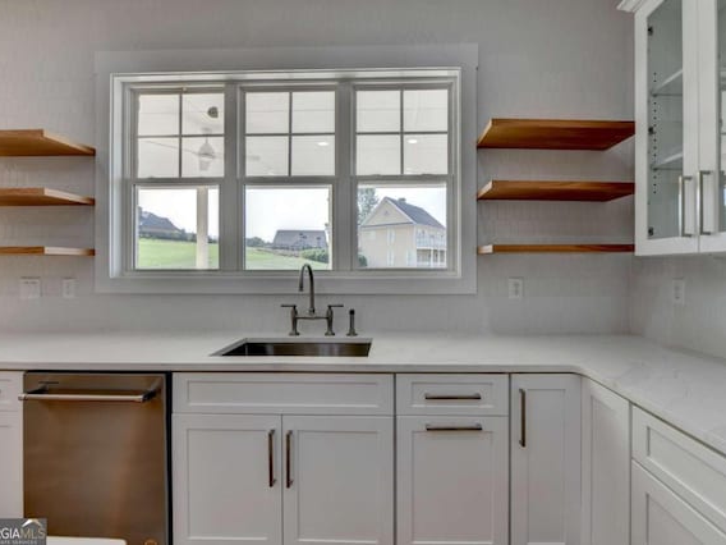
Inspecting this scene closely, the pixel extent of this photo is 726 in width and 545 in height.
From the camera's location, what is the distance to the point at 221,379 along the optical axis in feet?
5.61

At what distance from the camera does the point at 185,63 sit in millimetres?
2413

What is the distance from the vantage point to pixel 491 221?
231 centimetres

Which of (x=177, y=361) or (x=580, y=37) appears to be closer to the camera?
(x=177, y=361)

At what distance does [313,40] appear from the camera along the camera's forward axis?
7.81 ft

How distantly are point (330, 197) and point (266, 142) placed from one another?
0.49 metres

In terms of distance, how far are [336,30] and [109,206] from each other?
5.20ft

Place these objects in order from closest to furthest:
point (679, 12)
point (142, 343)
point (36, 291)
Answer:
point (679, 12) < point (142, 343) < point (36, 291)

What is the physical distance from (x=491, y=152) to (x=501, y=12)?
2.51 ft

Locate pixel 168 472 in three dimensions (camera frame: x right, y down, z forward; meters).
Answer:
(-0.76, 0.78, 1.72)

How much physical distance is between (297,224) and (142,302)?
96cm

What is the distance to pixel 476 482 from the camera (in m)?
1.67

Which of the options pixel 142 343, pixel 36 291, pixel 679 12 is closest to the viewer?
pixel 679 12

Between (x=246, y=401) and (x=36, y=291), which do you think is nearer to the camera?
(x=246, y=401)

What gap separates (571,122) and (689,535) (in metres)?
1.62

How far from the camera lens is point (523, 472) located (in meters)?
1.65

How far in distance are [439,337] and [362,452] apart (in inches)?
29.8

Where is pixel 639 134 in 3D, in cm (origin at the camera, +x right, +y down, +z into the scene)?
(118, -58, 181)

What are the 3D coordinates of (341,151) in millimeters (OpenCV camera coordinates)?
(-117, -679, 2438)

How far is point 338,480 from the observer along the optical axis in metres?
1.69

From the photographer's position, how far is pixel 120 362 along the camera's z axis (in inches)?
67.7

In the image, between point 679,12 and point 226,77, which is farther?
point 226,77

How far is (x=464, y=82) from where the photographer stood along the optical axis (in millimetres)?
2303
